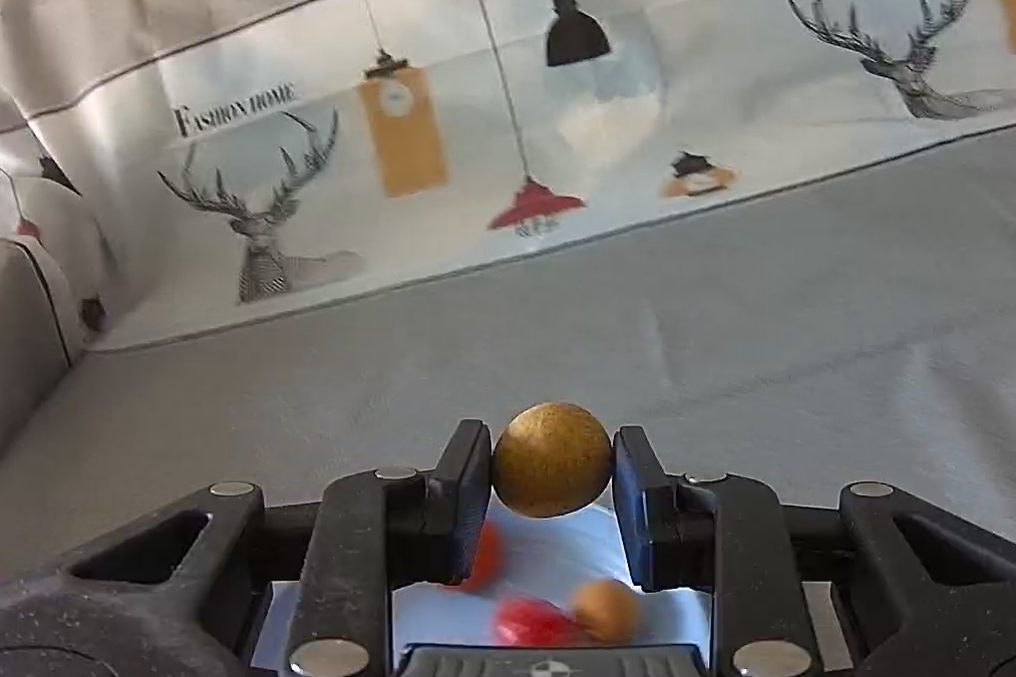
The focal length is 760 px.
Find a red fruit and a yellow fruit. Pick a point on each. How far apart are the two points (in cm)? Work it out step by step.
Red fruit: pixel (523, 622), depth ≈ 26.3 cm
Yellow fruit: pixel (551, 459), depth ≈ 13.2 cm
Gap in the image plane ≈ 10.1 cm
Depth gap = 26.3 - 13.2 = 13.1 cm
Distance = sqrt(gap in the image plane^2 + depth gap^2) = sqrt(10.1^2 + 13.1^2) = 16.5 cm
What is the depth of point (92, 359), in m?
0.599
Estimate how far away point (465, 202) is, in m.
0.658
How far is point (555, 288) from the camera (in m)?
0.527
